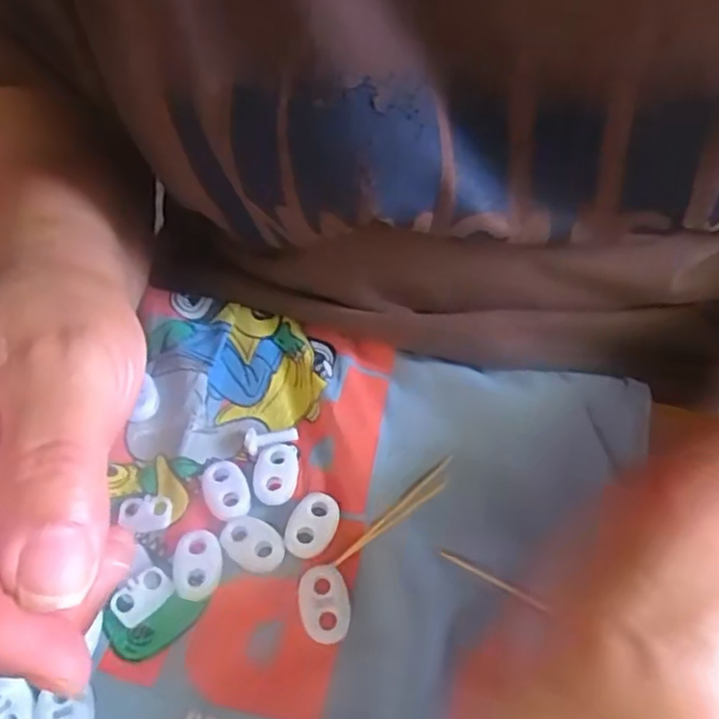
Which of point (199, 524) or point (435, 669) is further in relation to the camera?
point (199, 524)

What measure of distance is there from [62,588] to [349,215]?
13.3cm

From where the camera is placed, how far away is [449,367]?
0.251 m

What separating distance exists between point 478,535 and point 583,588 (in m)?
0.079

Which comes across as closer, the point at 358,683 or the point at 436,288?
the point at 358,683

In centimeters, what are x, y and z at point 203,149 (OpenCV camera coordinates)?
(-5.2, -7.0, 21.9)

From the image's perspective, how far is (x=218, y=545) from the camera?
212 mm

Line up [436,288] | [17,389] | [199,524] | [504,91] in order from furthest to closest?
[436,288] → [199,524] → [504,91] → [17,389]

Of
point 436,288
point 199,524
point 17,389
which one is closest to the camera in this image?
point 17,389

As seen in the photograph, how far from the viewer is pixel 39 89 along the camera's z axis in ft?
0.878

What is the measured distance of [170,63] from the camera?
0.672 ft

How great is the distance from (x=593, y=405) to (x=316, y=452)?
0.328ft

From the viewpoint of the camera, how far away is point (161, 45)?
0.670 ft

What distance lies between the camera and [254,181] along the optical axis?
21.7cm

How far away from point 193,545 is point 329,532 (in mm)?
44

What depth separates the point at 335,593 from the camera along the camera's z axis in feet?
0.649

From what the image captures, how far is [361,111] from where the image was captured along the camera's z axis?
193mm

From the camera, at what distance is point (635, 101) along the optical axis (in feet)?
0.600

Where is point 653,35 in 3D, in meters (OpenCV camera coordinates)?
(0.077, -0.085, 0.171)

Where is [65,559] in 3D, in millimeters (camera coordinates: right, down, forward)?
(-61, 42, 136)

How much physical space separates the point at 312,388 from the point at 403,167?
0.092 metres

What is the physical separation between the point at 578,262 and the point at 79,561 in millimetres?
180

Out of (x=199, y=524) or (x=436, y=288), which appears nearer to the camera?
(x=199, y=524)
